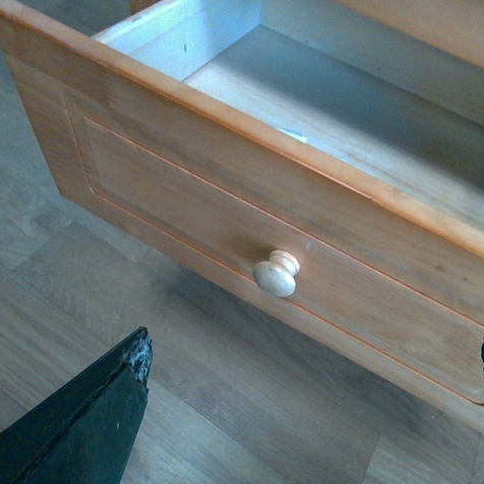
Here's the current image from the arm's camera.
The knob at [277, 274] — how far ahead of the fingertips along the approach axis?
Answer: Around 4.0 inches forward.
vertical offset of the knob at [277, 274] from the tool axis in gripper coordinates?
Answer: Go 1.9 inches down.
